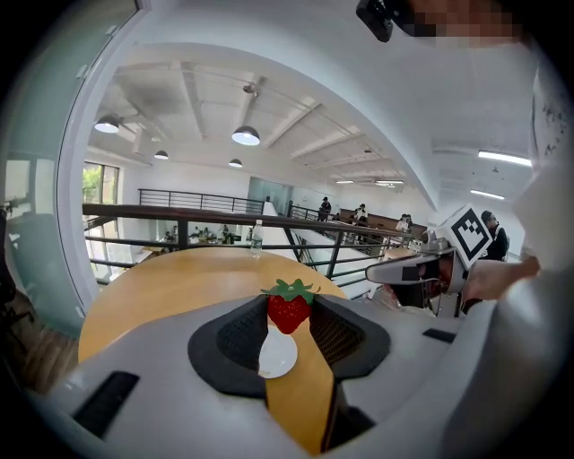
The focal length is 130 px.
In this photo, of the strawberry at (287,309) and the spot at pixel (358,110), the more distant one is the spot at pixel (358,110).
The offset in depth of the spot at pixel (346,160) relative to the spot at pixel (222,272) is 4.44 m.
The spot at pixel (217,111) lies at roughly 3.10 m from the camera.
The distance of the spot at pixel (222,272) from the strawberry at (287,309) is about 0.58 m.
By my estimate, the spot at pixel (187,168) is 4.68 m from the camera.
